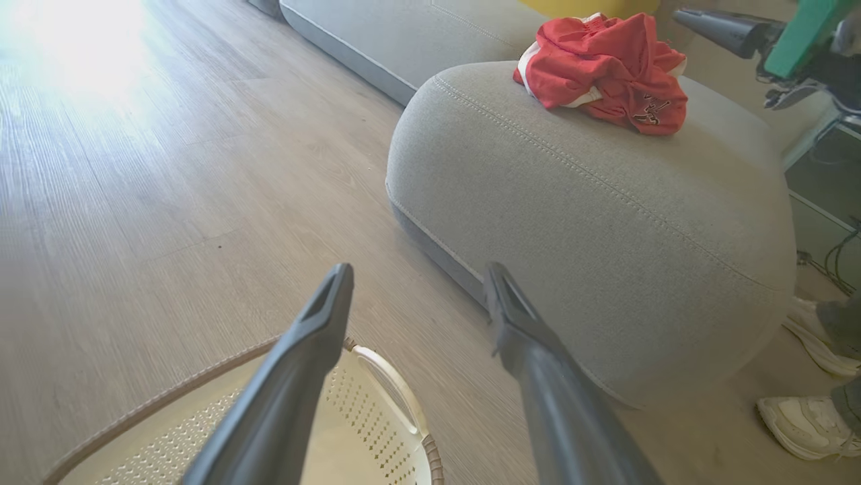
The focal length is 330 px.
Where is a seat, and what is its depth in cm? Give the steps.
Pixel: (572, 236)
Endpoints: (430, 77), (779, 323)
Apparent span = sqrt((779 - 430)**2 + (323 - 77)**2) = 427 px
Actual span ~ 51.3 cm
Depth = focal length * actual span / apparent span = 330 * 51.3 / 427 = 39.6 cm
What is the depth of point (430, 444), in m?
0.305
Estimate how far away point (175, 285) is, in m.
0.509
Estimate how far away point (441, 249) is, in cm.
56.5
